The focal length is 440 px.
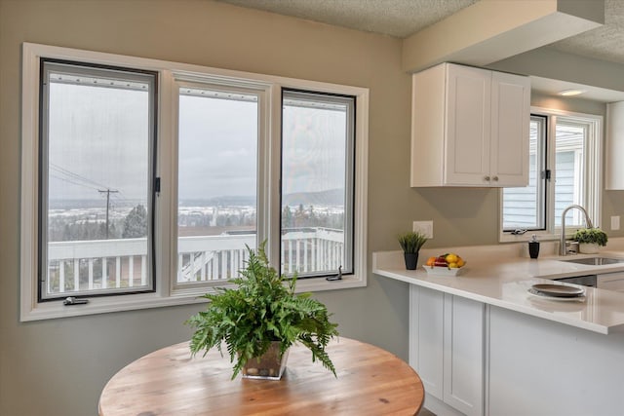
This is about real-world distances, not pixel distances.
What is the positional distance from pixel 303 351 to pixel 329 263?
1225 millimetres

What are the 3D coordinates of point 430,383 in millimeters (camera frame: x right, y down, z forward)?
(740, 1097, 2762)

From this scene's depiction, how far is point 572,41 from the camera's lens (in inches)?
120

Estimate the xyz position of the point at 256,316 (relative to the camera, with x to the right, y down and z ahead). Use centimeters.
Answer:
(-17, 33, 133)

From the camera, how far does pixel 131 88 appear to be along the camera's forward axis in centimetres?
229

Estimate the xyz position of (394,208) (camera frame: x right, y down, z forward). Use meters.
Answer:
(0.55, 0.01, 2.98)

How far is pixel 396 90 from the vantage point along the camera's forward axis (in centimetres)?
297

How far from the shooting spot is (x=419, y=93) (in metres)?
2.95

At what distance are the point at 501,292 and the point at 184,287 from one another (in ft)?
5.41

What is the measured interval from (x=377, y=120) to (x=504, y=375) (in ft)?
5.48

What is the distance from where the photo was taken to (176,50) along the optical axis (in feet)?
7.66

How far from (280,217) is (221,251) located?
40 cm

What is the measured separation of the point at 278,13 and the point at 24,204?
5.48 feet

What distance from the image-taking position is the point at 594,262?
3422 mm

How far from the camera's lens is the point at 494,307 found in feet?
7.74

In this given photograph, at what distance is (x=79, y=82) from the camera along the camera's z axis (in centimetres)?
218

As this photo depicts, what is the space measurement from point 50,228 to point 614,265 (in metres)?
3.39

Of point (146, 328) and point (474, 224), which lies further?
point (474, 224)

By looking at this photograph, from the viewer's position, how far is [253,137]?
2596 millimetres

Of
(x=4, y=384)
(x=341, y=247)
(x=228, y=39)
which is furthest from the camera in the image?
(x=341, y=247)

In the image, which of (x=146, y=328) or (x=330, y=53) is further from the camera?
(x=330, y=53)

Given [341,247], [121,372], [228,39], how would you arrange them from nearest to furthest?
[121,372]
[228,39]
[341,247]

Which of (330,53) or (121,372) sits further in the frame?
(330,53)
